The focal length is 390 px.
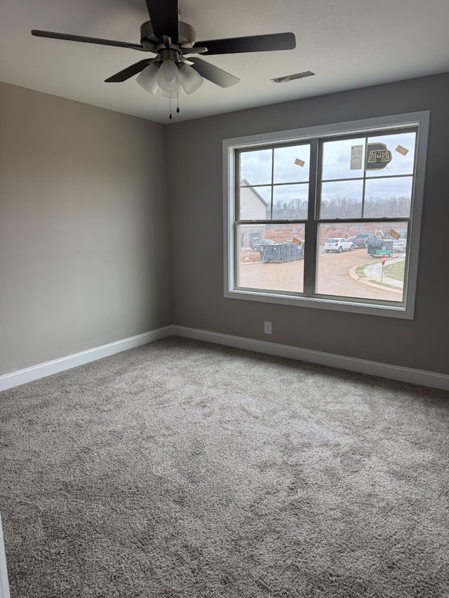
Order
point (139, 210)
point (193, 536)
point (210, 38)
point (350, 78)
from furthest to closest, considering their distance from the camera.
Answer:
point (139, 210) → point (350, 78) → point (210, 38) → point (193, 536)

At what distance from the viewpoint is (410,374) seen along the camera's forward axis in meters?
3.48

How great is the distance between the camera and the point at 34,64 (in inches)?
110

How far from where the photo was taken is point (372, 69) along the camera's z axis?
9.68 ft

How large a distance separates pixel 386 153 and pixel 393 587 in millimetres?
3169

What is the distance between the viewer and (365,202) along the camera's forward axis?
356cm

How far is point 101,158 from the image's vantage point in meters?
4.02

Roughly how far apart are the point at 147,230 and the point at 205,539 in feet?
11.6

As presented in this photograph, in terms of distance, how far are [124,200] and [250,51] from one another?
260 cm

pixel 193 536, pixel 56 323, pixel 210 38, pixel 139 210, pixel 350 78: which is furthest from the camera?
pixel 139 210

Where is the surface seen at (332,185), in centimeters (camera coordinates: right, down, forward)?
(104, -109, 372)

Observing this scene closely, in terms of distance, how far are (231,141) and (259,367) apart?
2.42 meters

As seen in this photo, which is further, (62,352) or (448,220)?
(62,352)

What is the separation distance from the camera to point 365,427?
2729 mm

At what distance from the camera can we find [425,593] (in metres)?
1.52

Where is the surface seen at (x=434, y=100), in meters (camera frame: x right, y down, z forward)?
(1.68, -1.59, 3.09)

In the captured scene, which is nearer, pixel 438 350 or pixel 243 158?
pixel 438 350

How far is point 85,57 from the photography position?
2664 mm

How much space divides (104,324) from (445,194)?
11.4 ft

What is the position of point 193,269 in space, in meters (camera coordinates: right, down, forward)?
(-0.38, -0.36, 4.77)

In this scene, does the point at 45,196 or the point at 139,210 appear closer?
the point at 45,196

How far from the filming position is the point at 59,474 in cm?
225

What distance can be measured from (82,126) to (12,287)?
1.71 meters
